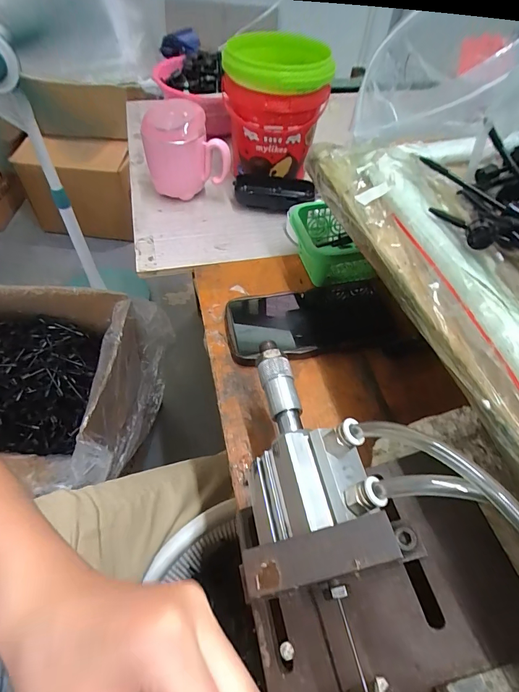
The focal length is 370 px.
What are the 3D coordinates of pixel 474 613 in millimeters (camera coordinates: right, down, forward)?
(114, 141, 195)

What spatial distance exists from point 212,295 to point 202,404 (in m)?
0.81

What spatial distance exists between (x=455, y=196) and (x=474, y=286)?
10.8 cm

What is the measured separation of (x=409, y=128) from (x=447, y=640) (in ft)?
1.39

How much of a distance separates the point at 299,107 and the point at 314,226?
0.464ft

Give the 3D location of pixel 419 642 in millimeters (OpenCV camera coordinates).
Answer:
(84, 155, 193)

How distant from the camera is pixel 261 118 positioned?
0.44 meters

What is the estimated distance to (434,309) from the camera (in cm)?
21.0

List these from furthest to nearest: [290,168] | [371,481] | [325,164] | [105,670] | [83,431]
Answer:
[83,431]
[290,168]
[325,164]
[371,481]
[105,670]

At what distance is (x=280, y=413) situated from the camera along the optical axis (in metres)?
0.24

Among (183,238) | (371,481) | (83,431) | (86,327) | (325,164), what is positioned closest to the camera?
(371,481)

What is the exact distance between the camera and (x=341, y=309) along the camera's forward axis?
43.8 centimetres

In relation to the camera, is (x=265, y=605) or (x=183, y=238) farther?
(x=183, y=238)

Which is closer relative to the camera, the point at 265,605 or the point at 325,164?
the point at 265,605

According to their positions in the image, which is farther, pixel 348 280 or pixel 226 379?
pixel 348 280

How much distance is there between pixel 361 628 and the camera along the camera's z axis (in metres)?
0.20

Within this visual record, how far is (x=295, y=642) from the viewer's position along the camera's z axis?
207 millimetres

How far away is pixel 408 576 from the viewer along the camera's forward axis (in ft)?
0.69

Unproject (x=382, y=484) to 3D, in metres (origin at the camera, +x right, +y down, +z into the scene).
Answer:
(0.060, 0.067, 0.179)

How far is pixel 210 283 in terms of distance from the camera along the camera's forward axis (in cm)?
41.2

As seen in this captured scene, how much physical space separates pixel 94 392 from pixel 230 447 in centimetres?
40.0

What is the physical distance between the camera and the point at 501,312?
0.616 feet

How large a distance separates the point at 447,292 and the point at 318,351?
0.16m
